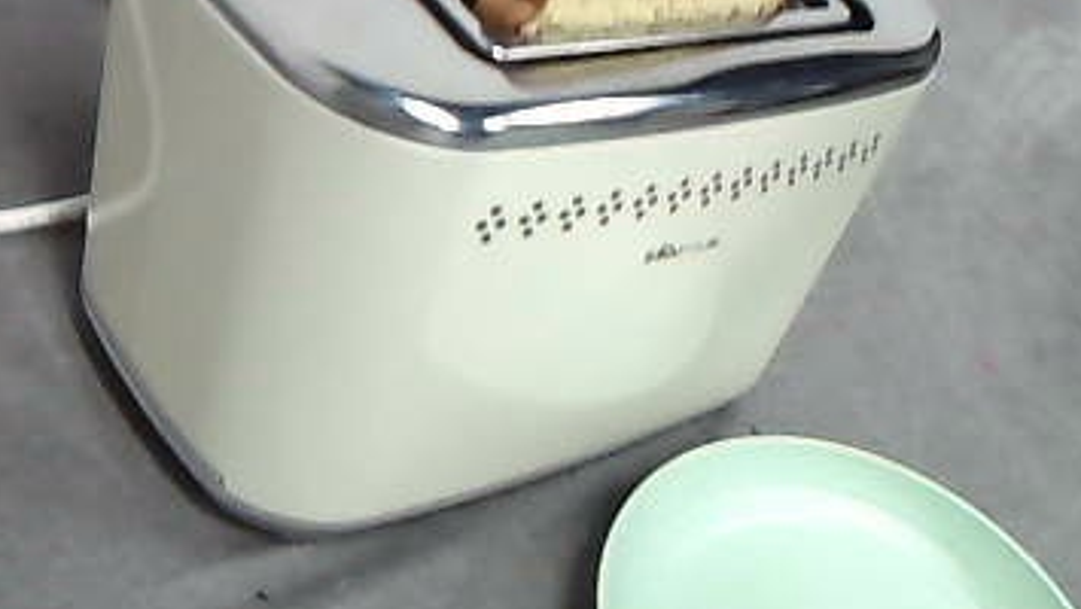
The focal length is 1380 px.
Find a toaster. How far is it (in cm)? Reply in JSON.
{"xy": [409, 260], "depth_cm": 36.2}
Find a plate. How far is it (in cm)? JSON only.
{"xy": [872, 607], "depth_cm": 51.7}
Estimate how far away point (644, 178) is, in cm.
38.5
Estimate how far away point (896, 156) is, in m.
0.79
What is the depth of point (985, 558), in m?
0.54
